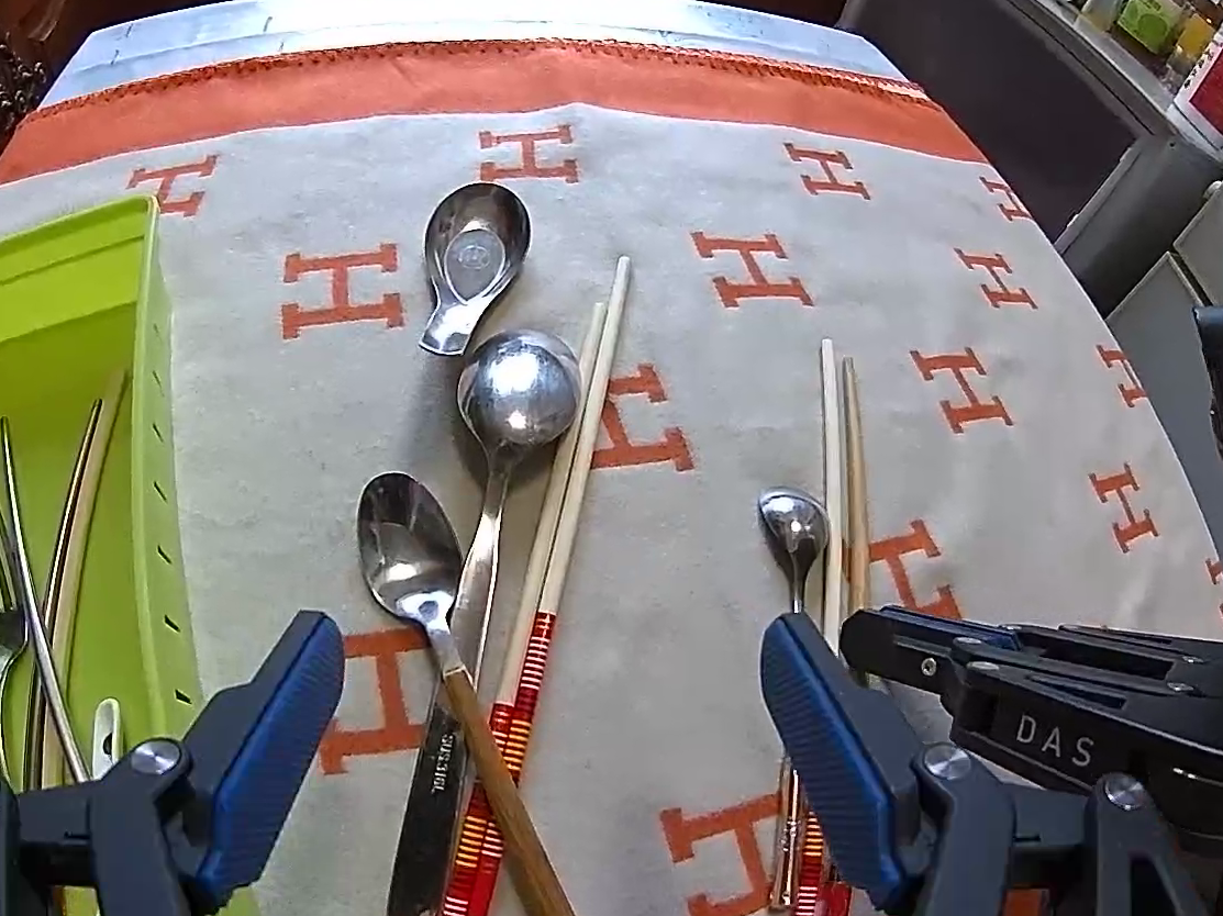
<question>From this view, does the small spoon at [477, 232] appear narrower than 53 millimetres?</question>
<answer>yep</answer>
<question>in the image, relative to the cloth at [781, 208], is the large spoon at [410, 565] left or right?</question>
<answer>left</answer>
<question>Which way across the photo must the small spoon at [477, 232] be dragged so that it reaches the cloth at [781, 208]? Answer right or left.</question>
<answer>right</answer>
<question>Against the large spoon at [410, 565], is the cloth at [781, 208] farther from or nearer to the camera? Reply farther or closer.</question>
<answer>farther</answer>
